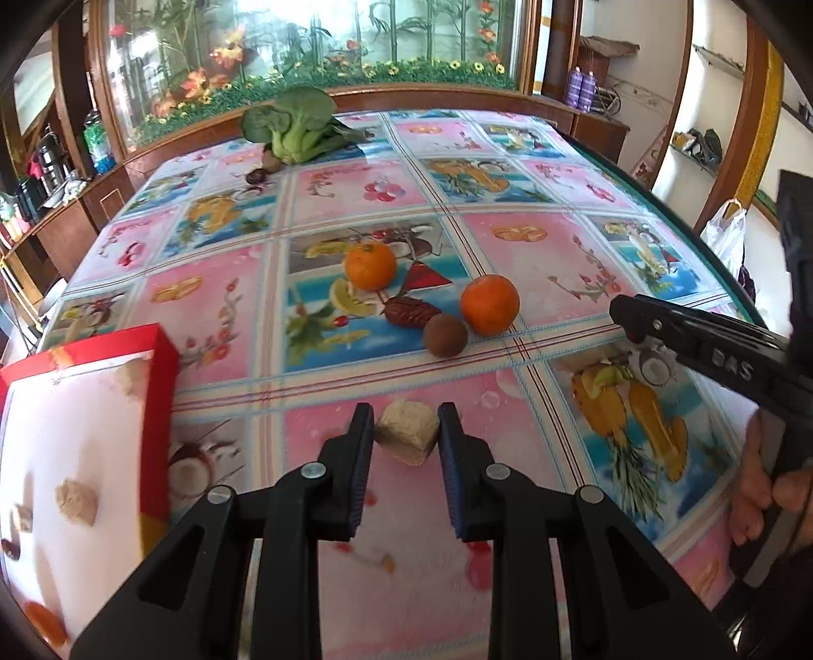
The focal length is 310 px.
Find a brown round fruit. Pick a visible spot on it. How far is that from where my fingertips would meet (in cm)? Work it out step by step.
Where the fingertips would meet: at (402, 416), depth: about 13.1 cm
Brown round fruit: at (445, 334), depth: about 15.0 cm
Forward = object depth - fingertip depth = 15.0 - 13.1 = 1.9 cm
Right of the fingertips: about 2.1 cm
Down from the fingertips: about -3.5 cm
Straight-line distance = sqrt(forward^2 + right^2 + down^2) = sqrt(1.9^2 + 2.1^2 + (-3.5)^2) = 4.5 cm
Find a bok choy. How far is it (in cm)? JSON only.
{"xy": [291, 125], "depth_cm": 29.3}
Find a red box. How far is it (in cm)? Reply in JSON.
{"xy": [157, 406], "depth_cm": 12.1}
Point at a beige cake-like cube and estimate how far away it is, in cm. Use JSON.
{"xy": [407, 438], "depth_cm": 10.5}
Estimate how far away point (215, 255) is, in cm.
22.0
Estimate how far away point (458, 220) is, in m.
0.243
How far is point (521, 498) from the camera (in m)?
0.066
